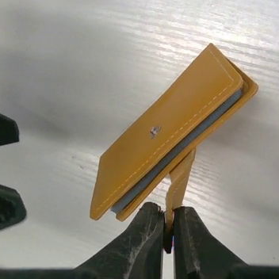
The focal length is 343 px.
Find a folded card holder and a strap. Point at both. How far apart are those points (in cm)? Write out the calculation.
Folded card holder: pixel (173, 116), depth: about 17.3 cm
Strap: pixel (181, 176), depth: about 16.0 cm
Difference across the image: about 3.0 cm
Depth difference = 17.3 - 16.0 = 1.3 cm
Total distance = sqrt(difference across the image^2 + depth difference^2) = sqrt(3.0^2 + 1.3^2) = 3.3 cm
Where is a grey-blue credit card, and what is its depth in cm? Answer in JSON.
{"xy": [143, 185], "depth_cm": 17.1}
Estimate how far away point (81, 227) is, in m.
0.268
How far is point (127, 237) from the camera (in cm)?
9.9
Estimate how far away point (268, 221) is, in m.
0.231
